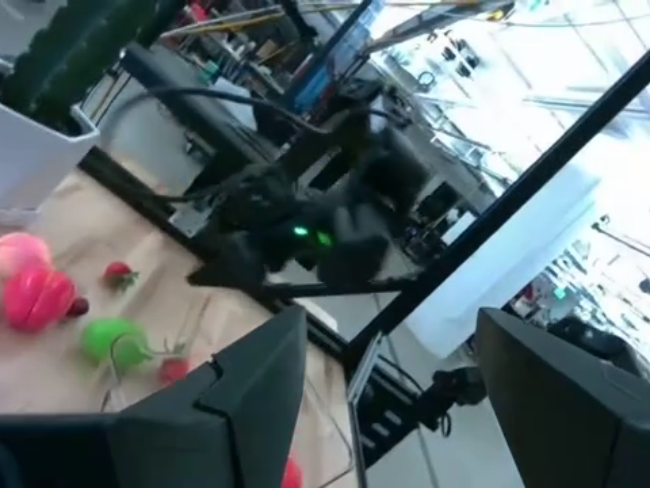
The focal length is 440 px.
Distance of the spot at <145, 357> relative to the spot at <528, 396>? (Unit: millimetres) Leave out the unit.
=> 453
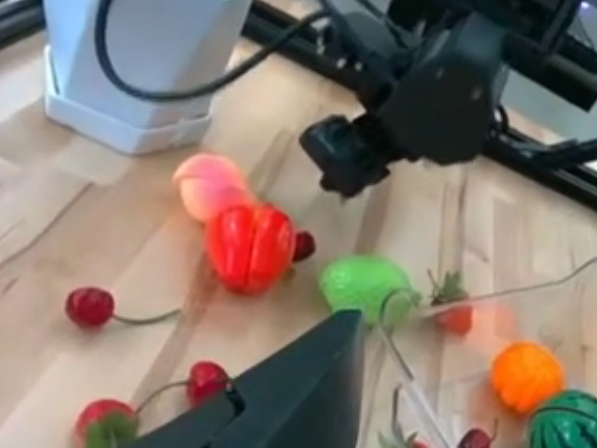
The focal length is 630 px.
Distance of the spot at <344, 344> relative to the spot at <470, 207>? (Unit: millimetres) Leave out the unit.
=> 564
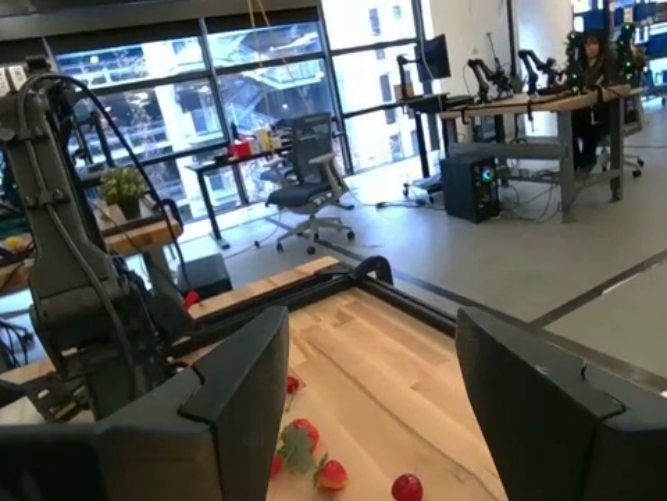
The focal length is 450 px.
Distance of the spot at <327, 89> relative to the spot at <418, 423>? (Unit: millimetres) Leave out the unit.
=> 4929
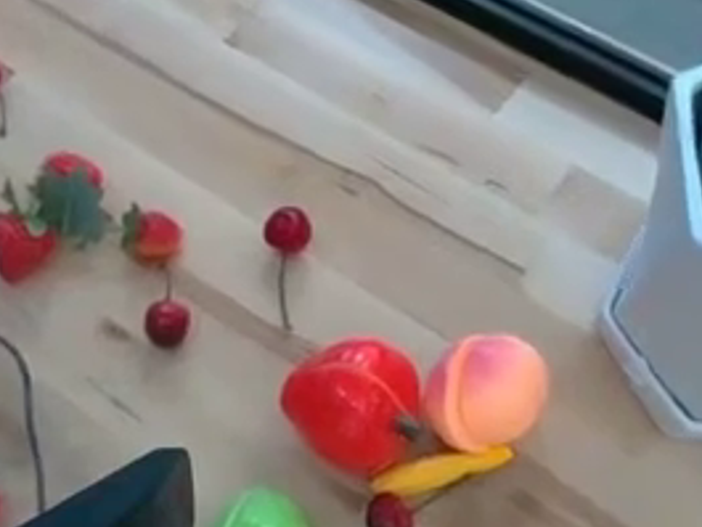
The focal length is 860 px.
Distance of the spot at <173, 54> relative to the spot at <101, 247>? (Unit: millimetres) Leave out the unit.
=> 137
